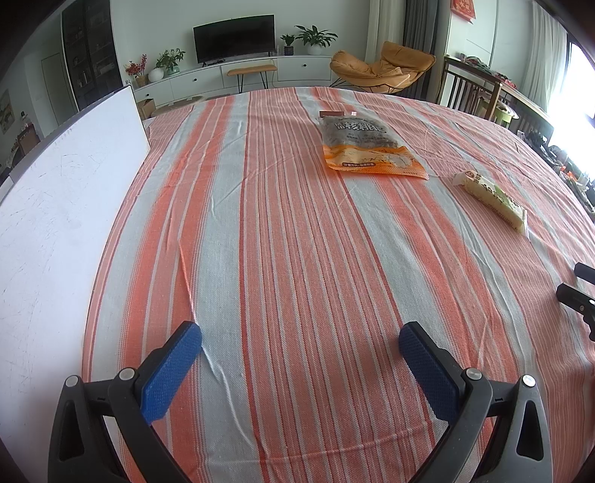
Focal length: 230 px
Next, the distance between point 225,372 and point 415,118. Measure in cm. Reply in plain English.
It comes to 41.8 cm.

Next, the distance between point 306,64 and point 248,149. Measure in cm. Reply in plain English.
It comes to 247.2 cm.

Next, the distance between point 450,251 and point 487,318. Measure in cm. Reply in plain English.
It comes to 5.5 cm.

Find the depth of point 225,372. Measure in cm. Reply in plain English.
The depth is 9.5 cm.

Checking: how far is point 450,251 from my camera right now in cm? Reply in plain English.
Close to 14.1 cm.

Is point 408,130 less than 51 cm away from where the picture was taken?
yes

